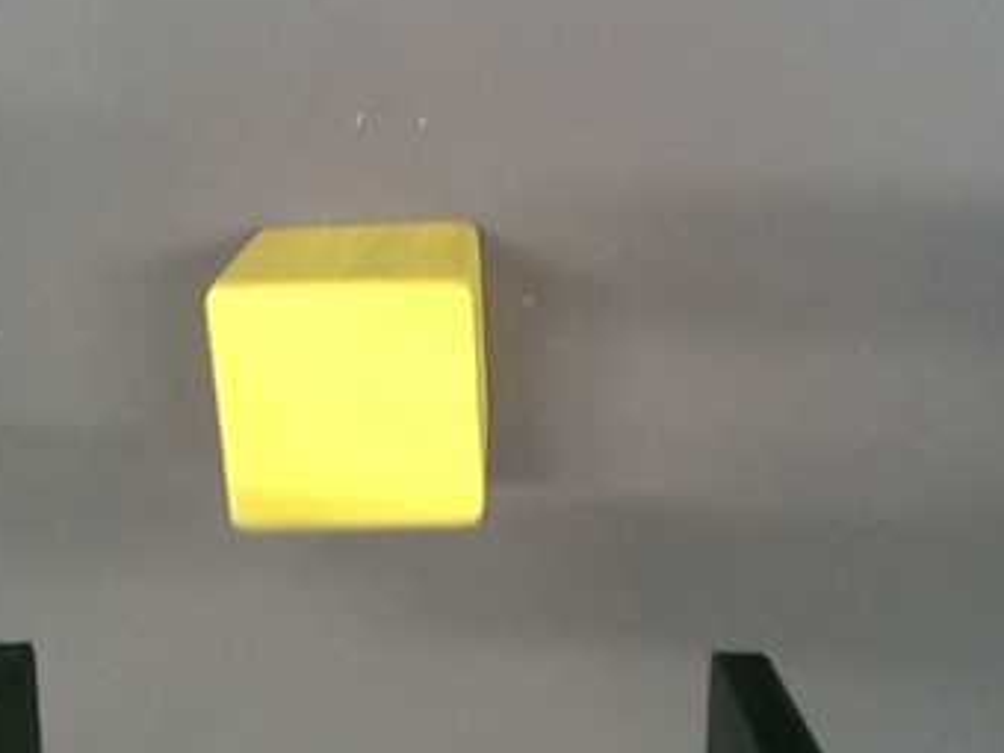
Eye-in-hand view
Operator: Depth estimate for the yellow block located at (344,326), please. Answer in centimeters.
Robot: 21.1
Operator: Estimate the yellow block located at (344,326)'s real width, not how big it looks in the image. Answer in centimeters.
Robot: 5.0
